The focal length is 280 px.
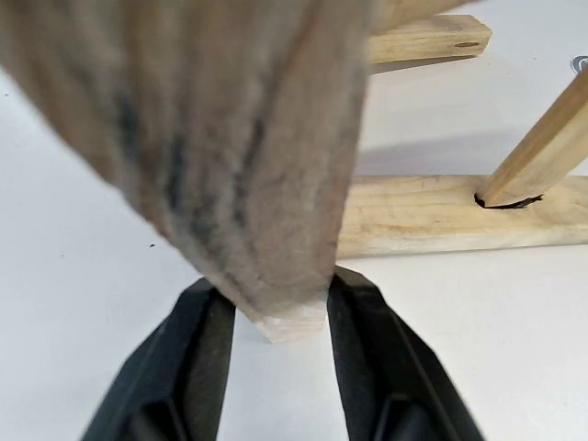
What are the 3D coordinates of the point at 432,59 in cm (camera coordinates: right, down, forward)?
(13.5, -17.5, 26.5)

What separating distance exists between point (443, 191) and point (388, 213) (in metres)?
0.037

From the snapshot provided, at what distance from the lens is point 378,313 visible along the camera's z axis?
0.216 ft

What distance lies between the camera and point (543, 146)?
0.123m

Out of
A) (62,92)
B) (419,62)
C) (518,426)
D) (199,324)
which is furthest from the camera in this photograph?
(419,62)

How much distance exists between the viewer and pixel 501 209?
158 mm

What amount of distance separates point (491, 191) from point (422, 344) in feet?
0.424

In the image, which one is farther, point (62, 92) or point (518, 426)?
point (518, 426)

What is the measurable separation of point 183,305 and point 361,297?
0.044 meters

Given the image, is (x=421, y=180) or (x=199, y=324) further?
(x=421, y=180)

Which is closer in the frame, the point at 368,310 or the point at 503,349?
the point at 368,310

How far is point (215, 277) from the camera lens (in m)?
0.069

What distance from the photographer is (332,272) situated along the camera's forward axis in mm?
78

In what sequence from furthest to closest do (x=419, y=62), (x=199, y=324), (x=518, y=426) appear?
(x=419, y=62) > (x=518, y=426) > (x=199, y=324)

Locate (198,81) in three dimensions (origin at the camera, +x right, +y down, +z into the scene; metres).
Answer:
(-0.015, -0.026, 0.045)

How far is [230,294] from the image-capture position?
75mm

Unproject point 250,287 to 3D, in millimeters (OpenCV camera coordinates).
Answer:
(-11, 12, 74)

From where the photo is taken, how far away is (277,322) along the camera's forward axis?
3.98 inches

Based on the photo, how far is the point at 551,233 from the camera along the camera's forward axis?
0.157 metres

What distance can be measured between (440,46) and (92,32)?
0.311m

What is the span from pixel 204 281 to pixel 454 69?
305 millimetres

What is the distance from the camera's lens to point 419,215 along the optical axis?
156mm
